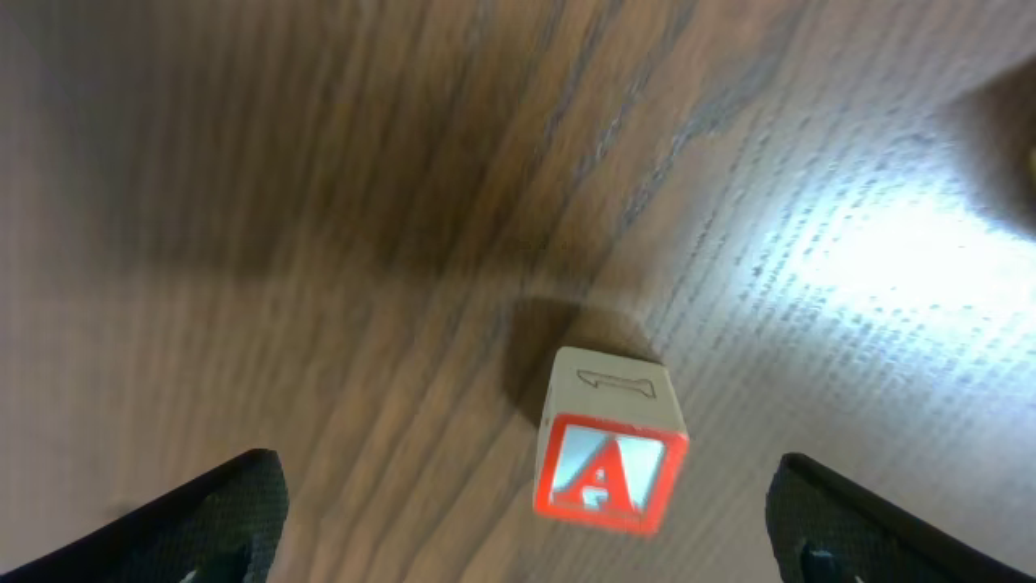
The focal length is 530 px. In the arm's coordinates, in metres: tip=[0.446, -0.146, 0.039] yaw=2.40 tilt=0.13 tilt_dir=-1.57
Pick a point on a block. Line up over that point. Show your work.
Block: at (612, 429)
Going straight down, the gripper lands at: (535, 354)
Gap right in the picture ≈ 0.018 m
Gap up in the picture ≈ -0.001 m
Picture right, in the arm's axes = (cos(yaw), sin(yaw)) = (cos(2.40), sin(2.40)) = (-0.737, 0.675)
Picture up, in the arm's axes = (-sin(yaw), cos(yaw)) = (-0.675, -0.737)
Move = gap right × picture right + gap up × picture up = 0.018 × (-0.737, 0.675) + (-0.001) × (-0.675, -0.737) = (-0.013, 0.013) m
New position = tip + move = (0.446, -0.146) + (-0.013, 0.013) = (0.433, -0.133) m
Length of the move = √((-0.013)² + 0.013²) = 0.018 m
Lined up already (within 0.02 m)? 0.018 < 0.02, so yes
